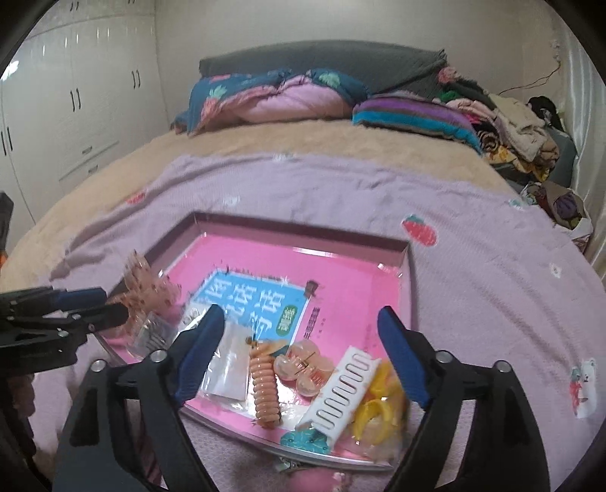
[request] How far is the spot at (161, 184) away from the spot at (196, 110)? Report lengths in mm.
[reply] roughly 880mm
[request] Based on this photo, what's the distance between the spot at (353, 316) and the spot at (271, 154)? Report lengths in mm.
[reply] They're about 482mm apart.
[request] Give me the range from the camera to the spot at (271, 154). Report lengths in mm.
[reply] Close to 561mm.
